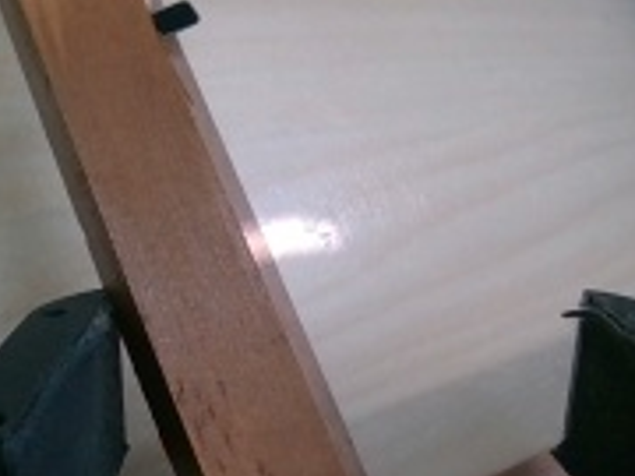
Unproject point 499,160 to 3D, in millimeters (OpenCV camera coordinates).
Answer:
(47, -20, 206)

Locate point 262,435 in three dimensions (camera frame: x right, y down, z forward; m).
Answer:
(-0.006, 0.021, 0.079)

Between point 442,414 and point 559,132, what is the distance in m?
0.10

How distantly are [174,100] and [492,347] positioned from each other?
0.11 m

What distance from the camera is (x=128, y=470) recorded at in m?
0.12

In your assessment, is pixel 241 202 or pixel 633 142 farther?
pixel 633 142

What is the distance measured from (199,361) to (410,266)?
99 millimetres

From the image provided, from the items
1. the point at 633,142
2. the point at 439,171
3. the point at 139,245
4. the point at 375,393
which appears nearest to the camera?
the point at 139,245

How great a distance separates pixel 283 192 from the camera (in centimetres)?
16.5

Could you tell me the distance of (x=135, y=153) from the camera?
91mm

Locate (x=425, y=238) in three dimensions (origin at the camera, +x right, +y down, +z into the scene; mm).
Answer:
(25, 0, 179)

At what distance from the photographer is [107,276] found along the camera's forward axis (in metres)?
0.09

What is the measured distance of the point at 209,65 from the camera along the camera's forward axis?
171 millimetres

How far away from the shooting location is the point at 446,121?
202 millimetres

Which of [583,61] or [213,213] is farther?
[583,61]

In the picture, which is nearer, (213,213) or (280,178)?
(213,213)

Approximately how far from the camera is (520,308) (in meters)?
0.18

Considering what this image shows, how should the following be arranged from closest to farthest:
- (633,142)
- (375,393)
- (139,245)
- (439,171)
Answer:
(139,245), (375,393), (439,171), (633,142)

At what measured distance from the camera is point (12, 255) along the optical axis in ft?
0.42

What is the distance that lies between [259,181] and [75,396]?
3.60 inches

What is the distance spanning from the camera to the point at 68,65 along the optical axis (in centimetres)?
9.3

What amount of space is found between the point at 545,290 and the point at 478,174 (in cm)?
3.4

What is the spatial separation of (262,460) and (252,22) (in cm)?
12.9
